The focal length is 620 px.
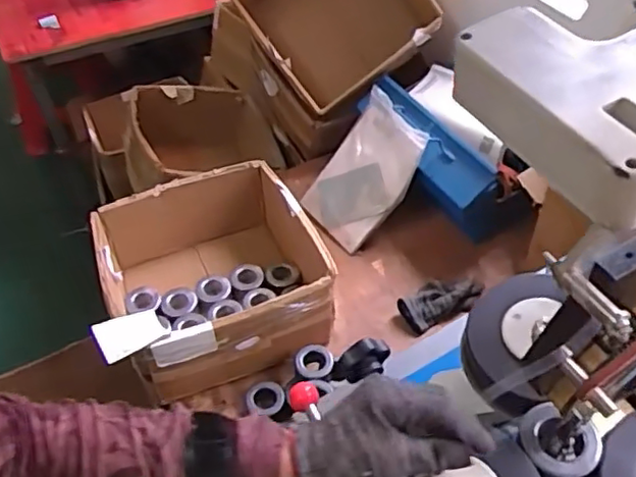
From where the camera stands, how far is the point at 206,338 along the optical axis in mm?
902

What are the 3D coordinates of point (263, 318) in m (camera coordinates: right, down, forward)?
(-0.081, 0.119, 0.929)

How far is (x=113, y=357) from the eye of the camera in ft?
2.771

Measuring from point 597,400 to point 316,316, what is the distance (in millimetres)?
583

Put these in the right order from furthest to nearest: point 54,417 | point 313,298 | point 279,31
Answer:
1. point 279,31
2. point 313,298
3. point 54,417

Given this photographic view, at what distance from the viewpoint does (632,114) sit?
24.3cm

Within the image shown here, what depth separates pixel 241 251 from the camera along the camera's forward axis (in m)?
1.230

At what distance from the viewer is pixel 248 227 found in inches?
48.17

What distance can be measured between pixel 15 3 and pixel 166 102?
722mm

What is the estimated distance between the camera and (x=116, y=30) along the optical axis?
1.727 meters

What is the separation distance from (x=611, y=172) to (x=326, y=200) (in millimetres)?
1038

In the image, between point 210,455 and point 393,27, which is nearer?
point 210,455

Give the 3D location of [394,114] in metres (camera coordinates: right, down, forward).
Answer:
(0.145, -0.234, 1.178)

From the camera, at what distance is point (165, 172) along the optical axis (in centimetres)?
131.5

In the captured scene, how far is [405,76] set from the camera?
1412 mm

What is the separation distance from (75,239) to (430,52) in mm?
1356

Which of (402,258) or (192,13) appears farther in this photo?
(192,13)

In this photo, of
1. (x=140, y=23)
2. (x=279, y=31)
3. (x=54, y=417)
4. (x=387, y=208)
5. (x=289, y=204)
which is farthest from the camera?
(x=140, y=23)

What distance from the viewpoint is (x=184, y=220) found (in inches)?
45.61

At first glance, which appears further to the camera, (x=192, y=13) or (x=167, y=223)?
(x=192, y=13)

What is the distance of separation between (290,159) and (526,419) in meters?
1.031

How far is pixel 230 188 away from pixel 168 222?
5.13 inches

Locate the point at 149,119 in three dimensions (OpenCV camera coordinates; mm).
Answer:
(-427, -300, 1581)
